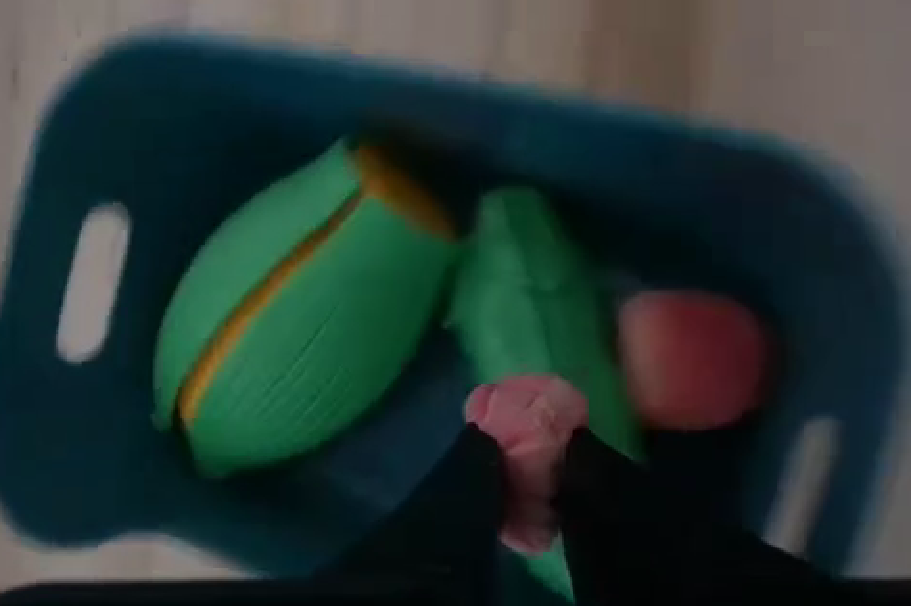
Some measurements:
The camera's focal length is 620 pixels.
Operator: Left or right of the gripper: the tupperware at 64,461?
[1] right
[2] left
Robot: [2] left
